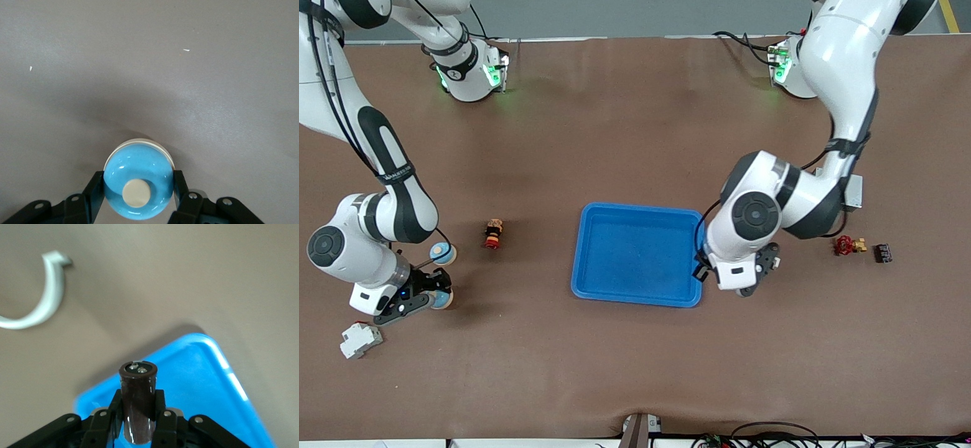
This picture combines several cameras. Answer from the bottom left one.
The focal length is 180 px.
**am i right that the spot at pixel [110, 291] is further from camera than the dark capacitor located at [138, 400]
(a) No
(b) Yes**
b

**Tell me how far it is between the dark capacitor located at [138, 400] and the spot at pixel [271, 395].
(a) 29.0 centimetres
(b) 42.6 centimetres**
a

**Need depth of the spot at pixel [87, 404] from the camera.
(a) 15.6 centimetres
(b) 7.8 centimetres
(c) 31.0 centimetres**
c

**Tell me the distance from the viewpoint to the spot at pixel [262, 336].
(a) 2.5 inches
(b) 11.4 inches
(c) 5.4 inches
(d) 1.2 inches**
b

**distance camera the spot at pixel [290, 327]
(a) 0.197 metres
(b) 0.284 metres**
b

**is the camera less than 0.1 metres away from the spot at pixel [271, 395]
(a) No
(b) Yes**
a

